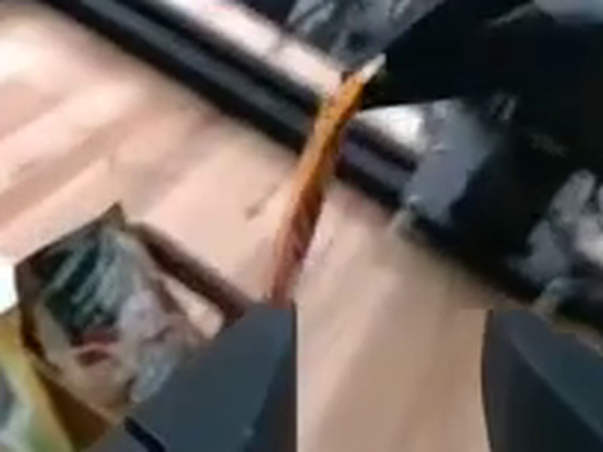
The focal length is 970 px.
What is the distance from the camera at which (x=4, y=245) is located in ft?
1.508

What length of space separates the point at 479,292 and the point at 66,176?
27.1cm

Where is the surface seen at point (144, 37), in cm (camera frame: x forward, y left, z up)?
(67.2, 11.0, 13.3)

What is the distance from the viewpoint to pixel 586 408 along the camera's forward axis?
0.079 metres

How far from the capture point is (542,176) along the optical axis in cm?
62.6

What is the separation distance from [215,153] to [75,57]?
0.379 feet

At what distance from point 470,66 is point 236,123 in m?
0.455

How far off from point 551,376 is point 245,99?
0.592 meters

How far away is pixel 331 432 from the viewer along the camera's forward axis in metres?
0.454

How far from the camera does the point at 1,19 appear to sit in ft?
2.074

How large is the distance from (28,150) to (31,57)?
0.350 ft

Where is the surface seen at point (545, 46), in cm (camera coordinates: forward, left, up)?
(21.1, -5.4, 4.0)

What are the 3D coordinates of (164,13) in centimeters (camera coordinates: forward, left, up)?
(71.3, 10.2, 15.9)

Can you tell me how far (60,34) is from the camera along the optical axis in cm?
65.4

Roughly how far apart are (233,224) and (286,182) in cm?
7.8

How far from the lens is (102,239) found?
364mm

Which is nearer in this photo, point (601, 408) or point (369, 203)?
point (601, 408)

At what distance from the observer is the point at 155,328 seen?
37.7 cm

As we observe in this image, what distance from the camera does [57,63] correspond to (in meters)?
0.617
